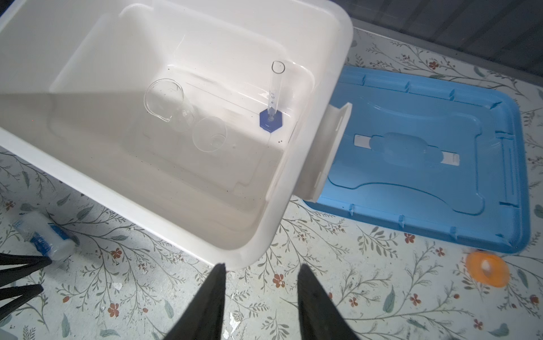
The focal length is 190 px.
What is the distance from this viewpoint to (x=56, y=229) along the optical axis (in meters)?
0.302

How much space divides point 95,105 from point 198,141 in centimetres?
15.3

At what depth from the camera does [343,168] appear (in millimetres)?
311

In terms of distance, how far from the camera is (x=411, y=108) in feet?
1.078

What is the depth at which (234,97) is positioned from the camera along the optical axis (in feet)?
1.143

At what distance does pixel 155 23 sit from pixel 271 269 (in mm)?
394

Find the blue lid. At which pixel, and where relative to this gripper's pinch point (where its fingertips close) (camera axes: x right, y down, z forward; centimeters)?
[426, 153], offset (26.9, -6.9, 21.5)

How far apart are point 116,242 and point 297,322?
0.987 ft

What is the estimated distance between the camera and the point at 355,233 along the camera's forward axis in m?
0.293

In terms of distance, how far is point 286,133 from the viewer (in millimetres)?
330

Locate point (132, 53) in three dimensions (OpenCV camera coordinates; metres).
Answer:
(-0.208, -0.169, 0.306)

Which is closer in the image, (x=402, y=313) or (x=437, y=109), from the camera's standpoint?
(x=402, y=313)

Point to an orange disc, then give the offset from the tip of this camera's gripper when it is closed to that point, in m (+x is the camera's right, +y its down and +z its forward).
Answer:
(486, 269), offset (0.318, 0.086, 0.174)

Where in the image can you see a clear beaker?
(164, 100)

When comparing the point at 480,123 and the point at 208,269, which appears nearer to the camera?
the point at 208,269

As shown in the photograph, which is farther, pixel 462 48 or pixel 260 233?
pixel 462 48

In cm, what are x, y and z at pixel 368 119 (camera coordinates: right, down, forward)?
(18.4, -7.5, 32.7)

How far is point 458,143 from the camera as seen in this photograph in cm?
31.1

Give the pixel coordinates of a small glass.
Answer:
[209,134]

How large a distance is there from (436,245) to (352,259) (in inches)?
5.05

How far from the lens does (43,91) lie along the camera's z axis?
22.8 cm
